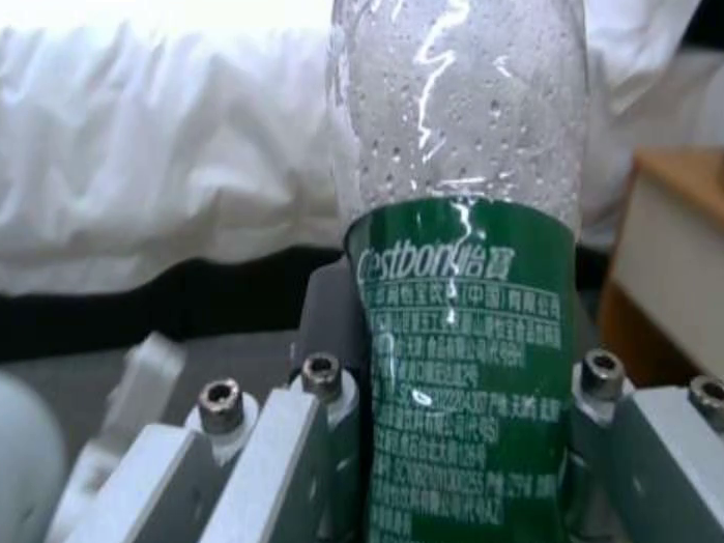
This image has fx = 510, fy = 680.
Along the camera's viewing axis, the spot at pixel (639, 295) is 29.3 inches out.
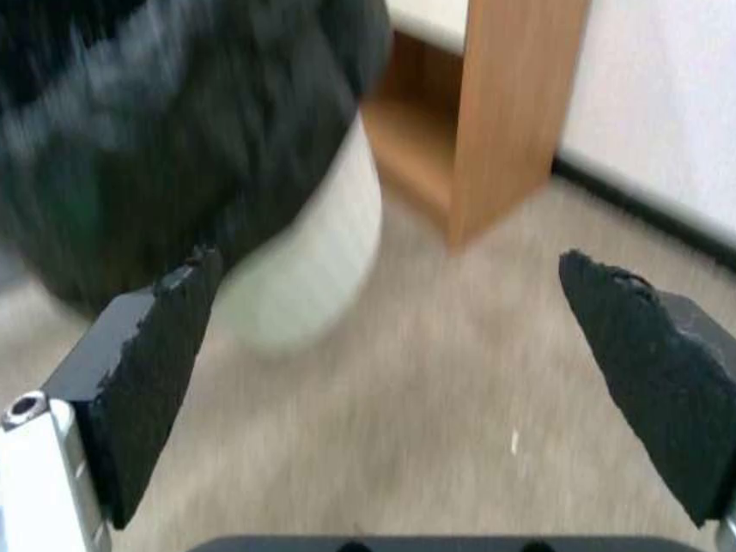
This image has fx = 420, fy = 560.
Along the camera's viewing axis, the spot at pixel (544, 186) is 32.2 inches out.
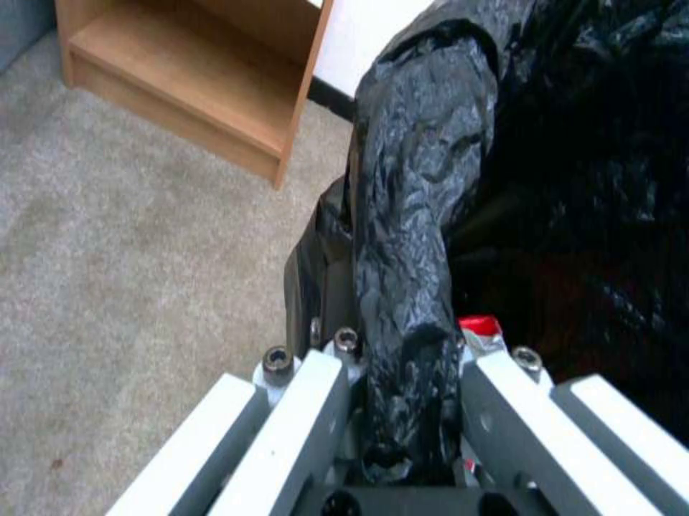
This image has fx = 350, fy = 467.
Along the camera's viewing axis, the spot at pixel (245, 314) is 20.9 inches out.
